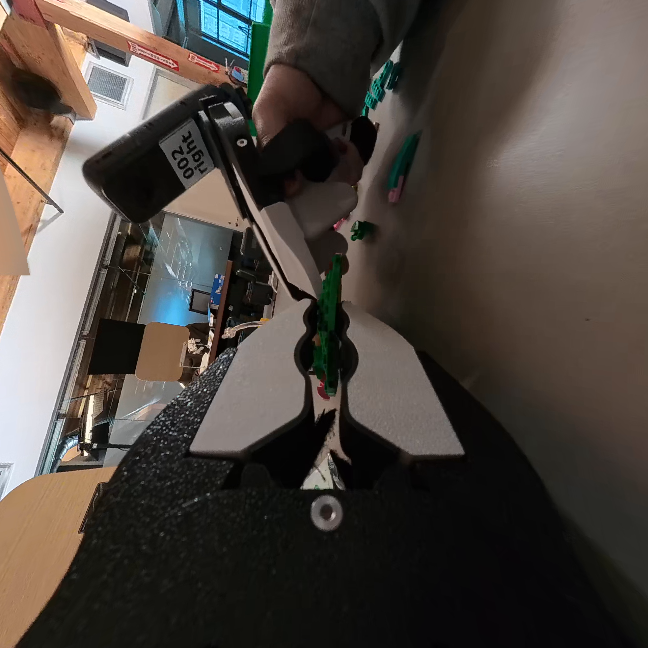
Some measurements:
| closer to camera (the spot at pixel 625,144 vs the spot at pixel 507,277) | The spot at pixel 625,144 |
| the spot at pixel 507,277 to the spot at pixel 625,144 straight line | 43 millimeters |
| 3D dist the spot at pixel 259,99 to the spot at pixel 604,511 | 234 millimeters |
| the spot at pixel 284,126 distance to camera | 153 millimeters |
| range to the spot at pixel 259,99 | 166 millimeters |
